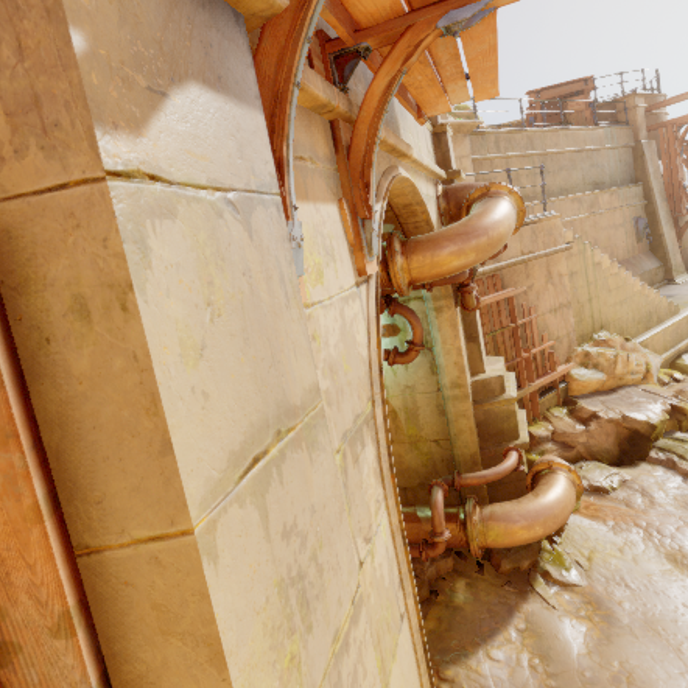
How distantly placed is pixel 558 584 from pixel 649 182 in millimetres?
16716

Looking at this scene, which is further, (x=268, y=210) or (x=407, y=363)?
(x=407, y=363)

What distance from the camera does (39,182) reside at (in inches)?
30.6

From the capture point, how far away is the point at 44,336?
2.70 feet

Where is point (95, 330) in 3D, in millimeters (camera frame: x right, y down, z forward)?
(-418, -24, 823)

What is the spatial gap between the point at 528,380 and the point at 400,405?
3.83 metres

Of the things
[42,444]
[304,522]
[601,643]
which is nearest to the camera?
[42,444]

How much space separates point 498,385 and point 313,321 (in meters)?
5.85

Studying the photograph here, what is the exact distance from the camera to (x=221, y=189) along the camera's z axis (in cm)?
111

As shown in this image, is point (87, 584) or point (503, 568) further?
point (503, 568)

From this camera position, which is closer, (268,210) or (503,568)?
(268,210)

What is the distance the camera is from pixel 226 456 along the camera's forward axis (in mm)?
1012

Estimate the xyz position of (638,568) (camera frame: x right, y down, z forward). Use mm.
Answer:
(3928, 2981, 6958)

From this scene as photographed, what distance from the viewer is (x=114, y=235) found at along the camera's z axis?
31.3 inches

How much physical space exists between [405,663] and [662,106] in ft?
71.8

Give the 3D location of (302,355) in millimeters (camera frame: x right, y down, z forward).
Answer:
(-120, 29, 1420)

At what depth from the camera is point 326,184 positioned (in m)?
2.40

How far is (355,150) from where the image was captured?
260 centimetres

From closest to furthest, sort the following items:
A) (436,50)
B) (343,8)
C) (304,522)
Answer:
1. (304,522)
2. (343,8)
3. (436,50)

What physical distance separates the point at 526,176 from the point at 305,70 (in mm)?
14121

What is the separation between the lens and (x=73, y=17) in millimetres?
747

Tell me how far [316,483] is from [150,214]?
2.83 feet

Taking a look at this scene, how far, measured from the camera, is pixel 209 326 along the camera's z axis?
1004 millimetres
